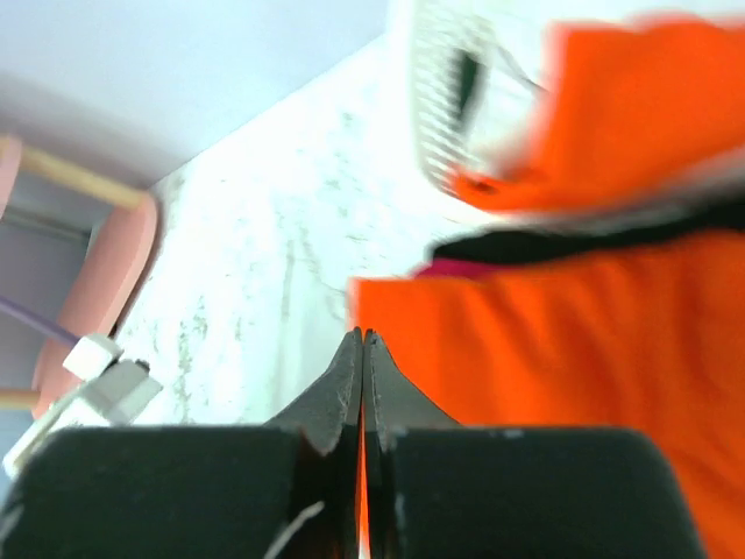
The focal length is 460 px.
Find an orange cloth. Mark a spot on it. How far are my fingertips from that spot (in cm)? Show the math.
Where the fingertips would meet: pixel (364, 344), depth ≈ 14.9 cm
Orange cloth: pixel (645, 104), depth ≈ 15.3 cm
Ahead = object depth − fingertip depth = 15.3 − 14.9 = 0.4 cm
Right of the fingertips ≈ 9.5 cm
Down from the fingertips ≈ -8.1 cm
Straight-line distance = √(ahead² + right² + down²) = √(0.4² + 9.5² + (-8.1)²) = 12.5 cm
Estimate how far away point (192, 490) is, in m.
0.031
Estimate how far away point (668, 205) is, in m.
0.181
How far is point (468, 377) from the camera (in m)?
0.197
